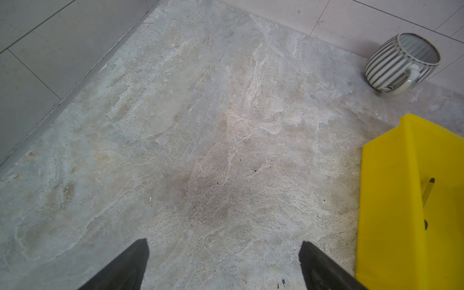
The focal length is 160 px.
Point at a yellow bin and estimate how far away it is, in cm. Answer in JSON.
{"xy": [406, 257], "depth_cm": 15.4}
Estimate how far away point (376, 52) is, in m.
0.317
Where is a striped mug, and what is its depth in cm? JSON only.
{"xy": [405, 61], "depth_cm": 27.4}
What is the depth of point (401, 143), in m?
0.205
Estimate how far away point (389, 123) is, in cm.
30.7
